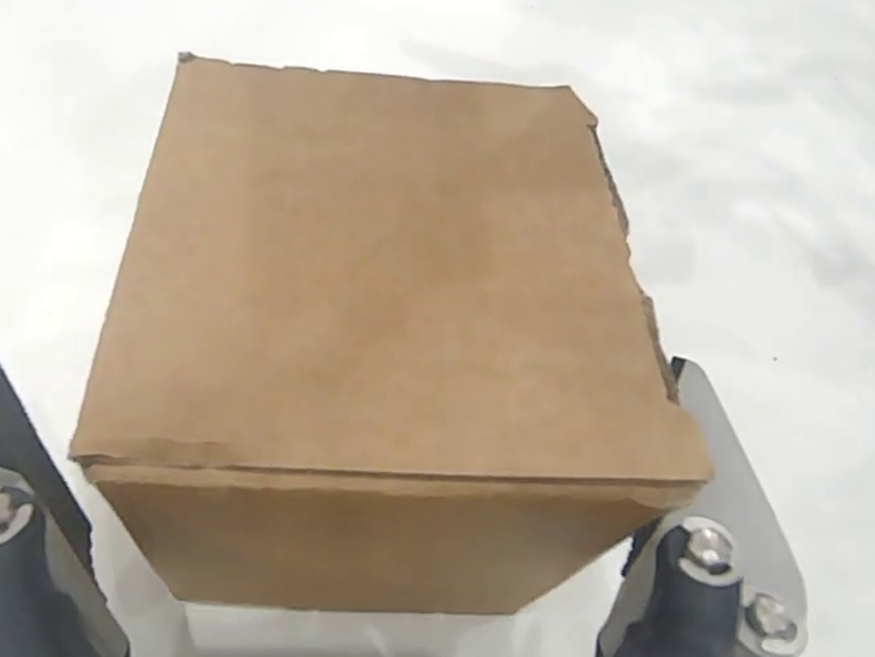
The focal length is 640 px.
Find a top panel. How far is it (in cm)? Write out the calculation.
Position in the image: (366, 317)
Opposite edges: (124, 259), (638, 289)
Size in pixels = sqrt((638 - 124)**2 + (289 - 259)**2) = 515 px
Real size ~ 7.9 cm
Depth = focal length * real size / size in pixels = 640 * 7.9 / 515 = 9.8 cm
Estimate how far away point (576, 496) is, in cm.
8.3
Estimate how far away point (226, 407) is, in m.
0.083
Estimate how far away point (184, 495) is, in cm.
8.3
